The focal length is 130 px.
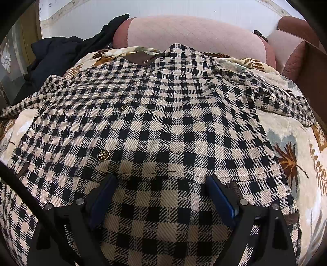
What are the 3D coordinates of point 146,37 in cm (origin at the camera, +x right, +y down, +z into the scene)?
(-6.0, -41.6, 38.0)

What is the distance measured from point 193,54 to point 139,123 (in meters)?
0.241

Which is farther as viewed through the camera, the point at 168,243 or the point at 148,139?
the point at 148,139

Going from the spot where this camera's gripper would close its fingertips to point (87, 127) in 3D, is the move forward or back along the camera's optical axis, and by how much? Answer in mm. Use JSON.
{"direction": "forward", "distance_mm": 23}

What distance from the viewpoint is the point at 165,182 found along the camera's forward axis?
0.097 m

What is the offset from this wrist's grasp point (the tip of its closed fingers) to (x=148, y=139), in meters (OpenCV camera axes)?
(-0.015, -0.037, 0.004)

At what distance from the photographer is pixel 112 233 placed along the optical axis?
7.5 cm

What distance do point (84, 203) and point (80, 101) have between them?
0.199 meters

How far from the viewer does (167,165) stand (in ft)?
0.354

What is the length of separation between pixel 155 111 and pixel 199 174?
0.101 meters

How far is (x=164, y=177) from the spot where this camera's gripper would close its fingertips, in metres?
0.030

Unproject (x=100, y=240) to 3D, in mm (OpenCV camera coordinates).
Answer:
(-50, 82, 69)

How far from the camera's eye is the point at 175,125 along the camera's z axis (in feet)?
0.479

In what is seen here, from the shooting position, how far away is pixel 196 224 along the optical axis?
77 mm

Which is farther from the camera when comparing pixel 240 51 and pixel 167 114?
pixel 240 51

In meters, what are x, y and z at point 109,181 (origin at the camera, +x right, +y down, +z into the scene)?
(-0.042, 0.033, 0.092)

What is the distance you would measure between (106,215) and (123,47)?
1.904ft

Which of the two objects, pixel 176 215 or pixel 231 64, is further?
pixel 231 64

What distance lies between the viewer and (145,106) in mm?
173

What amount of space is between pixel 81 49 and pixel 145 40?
0.280 meters

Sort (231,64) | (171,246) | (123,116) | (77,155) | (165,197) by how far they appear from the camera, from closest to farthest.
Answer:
(171,246) → (165,197) → (77,155) → (123,116) → (231,64)

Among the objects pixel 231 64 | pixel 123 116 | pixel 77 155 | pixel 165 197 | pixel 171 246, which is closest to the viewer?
pixel 171 246

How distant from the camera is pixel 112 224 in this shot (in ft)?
0.264

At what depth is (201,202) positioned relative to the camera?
0.297 ft

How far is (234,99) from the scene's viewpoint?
181mm

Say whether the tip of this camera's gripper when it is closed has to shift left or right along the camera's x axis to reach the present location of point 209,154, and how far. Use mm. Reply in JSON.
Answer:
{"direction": "right", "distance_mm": 45}

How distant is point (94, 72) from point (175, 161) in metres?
0.327
